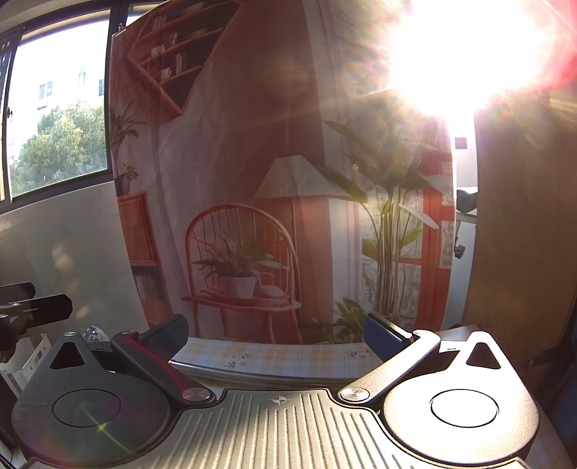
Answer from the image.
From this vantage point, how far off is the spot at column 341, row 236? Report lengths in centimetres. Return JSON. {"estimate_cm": 78.1}
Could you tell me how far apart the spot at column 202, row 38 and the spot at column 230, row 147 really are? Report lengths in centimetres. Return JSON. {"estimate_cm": 43.1}
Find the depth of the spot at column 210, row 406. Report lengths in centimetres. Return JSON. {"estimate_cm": 5.4}
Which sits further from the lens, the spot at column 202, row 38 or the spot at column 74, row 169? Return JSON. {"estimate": "spot at column 74, row 169"}
